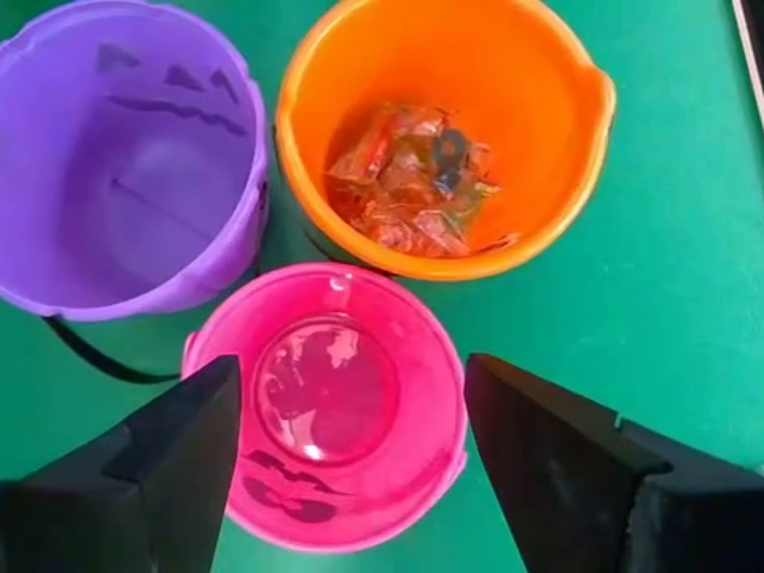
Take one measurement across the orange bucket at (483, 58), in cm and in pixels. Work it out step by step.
Real size: about 16.5 cm
Edges: (277, 140), (607, 140)
Size in pixels = 607 - 277 = 330 px
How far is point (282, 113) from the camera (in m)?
0.260
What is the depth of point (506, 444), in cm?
8.8
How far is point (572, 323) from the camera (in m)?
0.381
